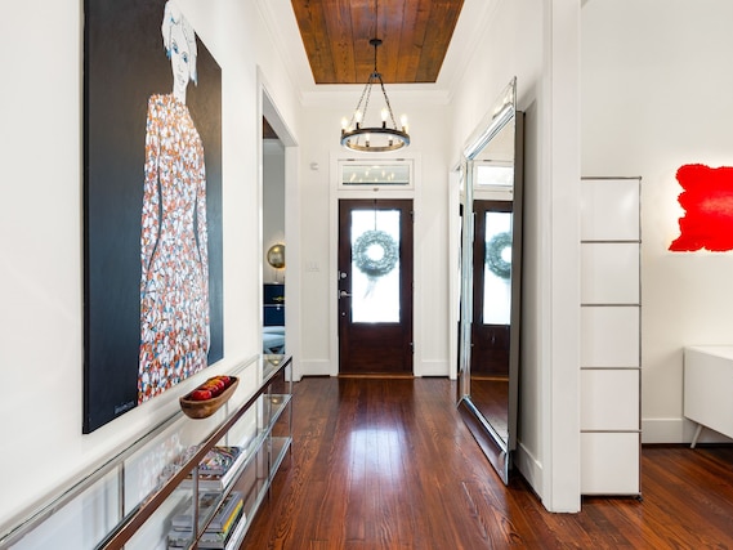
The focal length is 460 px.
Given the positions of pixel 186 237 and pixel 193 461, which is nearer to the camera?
pixel 193 461

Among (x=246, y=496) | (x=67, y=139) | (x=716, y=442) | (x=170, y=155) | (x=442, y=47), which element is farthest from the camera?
(x=442, y=47)

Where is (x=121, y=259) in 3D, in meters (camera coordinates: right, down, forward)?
(-0.74, -0.05, 1.39)

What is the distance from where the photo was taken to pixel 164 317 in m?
1.68

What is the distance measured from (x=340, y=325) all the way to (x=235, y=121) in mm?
3074

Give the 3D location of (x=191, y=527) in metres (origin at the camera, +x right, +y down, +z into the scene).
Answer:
(-0.58, 0.84, 1.54)

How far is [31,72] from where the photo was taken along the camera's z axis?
1.05 metres

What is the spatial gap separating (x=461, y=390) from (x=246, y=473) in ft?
7.72

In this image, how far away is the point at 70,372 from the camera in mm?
1195

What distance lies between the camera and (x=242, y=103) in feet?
9.32

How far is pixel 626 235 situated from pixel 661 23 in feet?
5.87

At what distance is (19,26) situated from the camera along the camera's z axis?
1023mm

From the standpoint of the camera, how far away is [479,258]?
347 centimetres

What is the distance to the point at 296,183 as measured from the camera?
5225mm

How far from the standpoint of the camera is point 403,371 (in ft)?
17.5

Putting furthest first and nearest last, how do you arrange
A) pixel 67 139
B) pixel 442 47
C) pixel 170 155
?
1. pixel 442 47
2. pixel 170 155
3. pixel 67 139

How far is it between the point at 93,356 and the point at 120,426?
12.4 inches

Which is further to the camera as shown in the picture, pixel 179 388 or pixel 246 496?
pixel 246 496

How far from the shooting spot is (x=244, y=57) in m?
2.87

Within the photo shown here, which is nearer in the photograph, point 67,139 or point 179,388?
point 67,139

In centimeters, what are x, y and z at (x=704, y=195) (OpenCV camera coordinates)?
(232, -55, 322)

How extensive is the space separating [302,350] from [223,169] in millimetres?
3193

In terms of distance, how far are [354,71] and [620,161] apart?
8.99 ft
